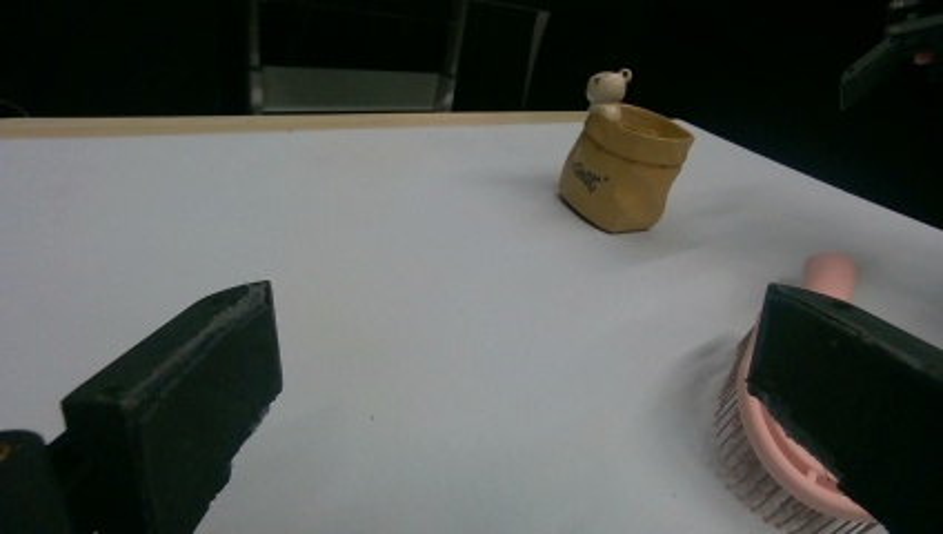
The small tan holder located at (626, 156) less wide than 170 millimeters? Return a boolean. True
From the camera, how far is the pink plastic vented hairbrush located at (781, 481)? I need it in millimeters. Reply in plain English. The pink plastic vented hairbrush located at (781, 481) is at a depth of 175 millimeters.
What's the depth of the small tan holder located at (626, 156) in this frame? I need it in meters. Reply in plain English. The small tan holder located at (626, 156) lies at roughly 0.333 meters from the camera.
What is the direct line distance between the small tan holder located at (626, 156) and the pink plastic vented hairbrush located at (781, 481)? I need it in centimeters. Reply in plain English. The direct distance between the small tan holder located at (626, 156) and the pink plastic vented hairbrush located at (781, 481) works out to 22.1 centimeters.
